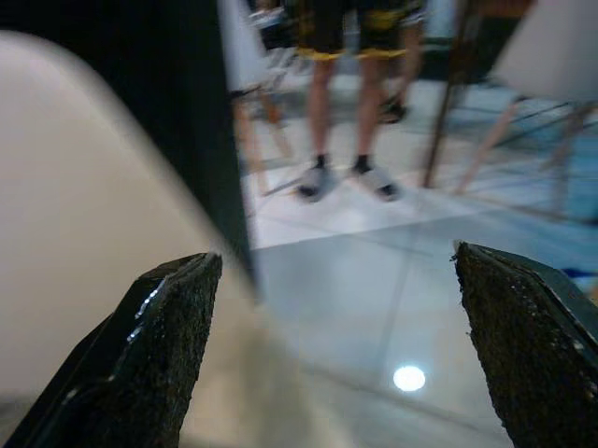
Query: How far away does the surface at x=405, y=383 sit from the point where this was shot?
Result: 90 cm
Query: How much is the distance from the surface at x=405, y=383 to the surface at x=406, y=404?
Result: 5 cm
Query: Depth estimate for the surface at x=558, y=326, please.
Result: 6 cm
Query: how far past the surface at x=406, y=404 is the surface at x=392, y=322, depth-wise
Result: 16 cm
Query: Camera-to-surface at x=144, y=200 range?
Result: 29 cm
Query: Depth of the surface at x=447, y=432 from the viewer?
Result: 83 cm
Query: In this picture, how far from the camera is the surface at x=543, y=328?
Result: 7 cm
Query: Between the surface at x=558, y=326 and the surface at x=447, y=432, how far is it?
Result: 93 cm
